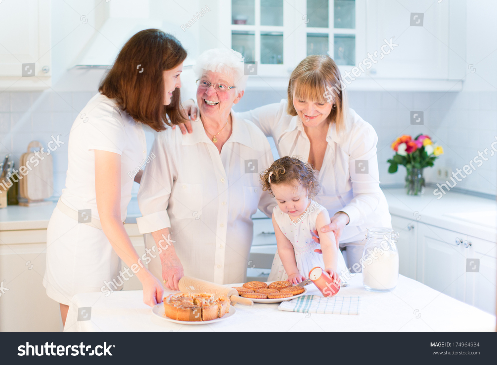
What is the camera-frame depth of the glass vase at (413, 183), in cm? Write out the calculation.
Opposite edges: (415, 167), (415, 195)
True size across the view ~ 17.1 cm
Size in pixels = 195 - 167 = 28 px
Focal length ~ 440 px
Depth = focal length * true size / size in pixels = 440 * 17.1 / 28 = 268.7 cm
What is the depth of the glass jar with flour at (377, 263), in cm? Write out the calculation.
Opposite edges: (379, 227), (379, 291)
True size across the view ~ 17.7 cm
Size in pixels = 291 - 227 = 64 px
Depth = focal length * true size / size in pixels = 440 * 17.7 / 64 = 121.7 cm
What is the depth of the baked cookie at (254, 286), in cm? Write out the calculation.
Opposite edges: (242, 286), (267, 286)
True size across the view ~ 7.1 cm
Size in pixels = 267 - 242 = 25 px
Depth = focal length * true size / size in pixels = 440 * 7.1 / 25 = 125.0 cm
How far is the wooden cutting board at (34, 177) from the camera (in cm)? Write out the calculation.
Opposite edges: (36, 141), (36, 204)
True size across the view ~ 35.2 cm
Size in pixels = 204 - 141 = 63 px
Depth = focal length * true size / size in pixels = 440 * 35.2 / 63 = 245.8 cm
